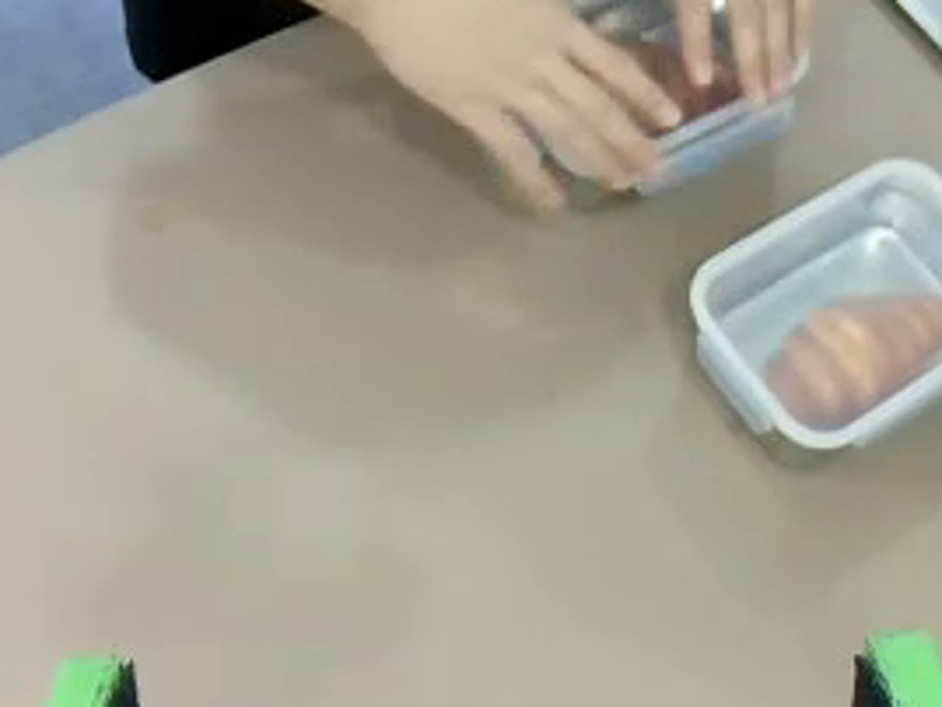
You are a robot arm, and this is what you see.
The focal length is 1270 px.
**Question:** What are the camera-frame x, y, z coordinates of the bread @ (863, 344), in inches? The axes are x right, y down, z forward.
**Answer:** 8.3, 0.4, 28.1

